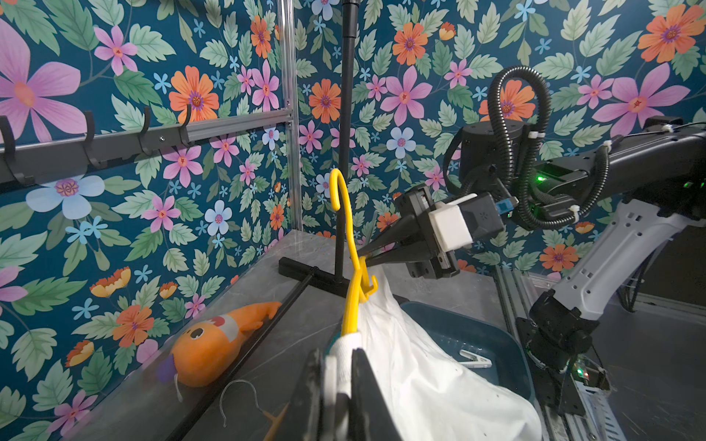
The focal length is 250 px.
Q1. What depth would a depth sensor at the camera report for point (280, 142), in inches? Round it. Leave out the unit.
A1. 33

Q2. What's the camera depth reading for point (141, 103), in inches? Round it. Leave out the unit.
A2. 17

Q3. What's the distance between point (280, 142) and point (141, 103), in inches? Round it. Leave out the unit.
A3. 17

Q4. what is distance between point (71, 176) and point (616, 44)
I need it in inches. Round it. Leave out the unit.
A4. 40

